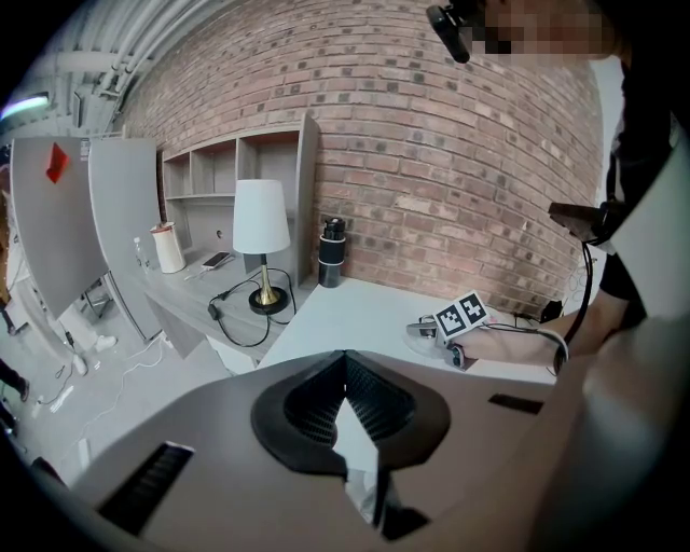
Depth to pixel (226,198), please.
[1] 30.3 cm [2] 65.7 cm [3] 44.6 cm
2
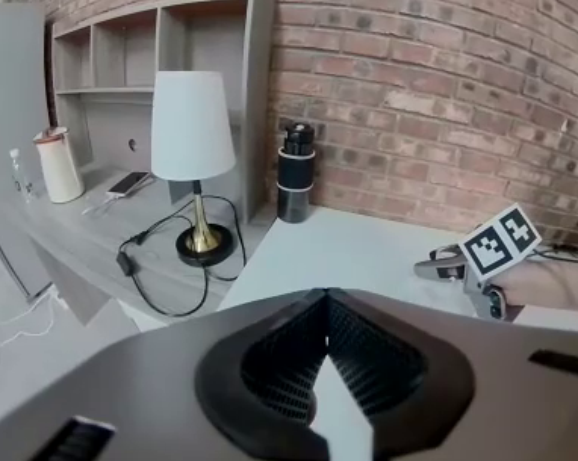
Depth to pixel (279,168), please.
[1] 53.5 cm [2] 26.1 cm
1
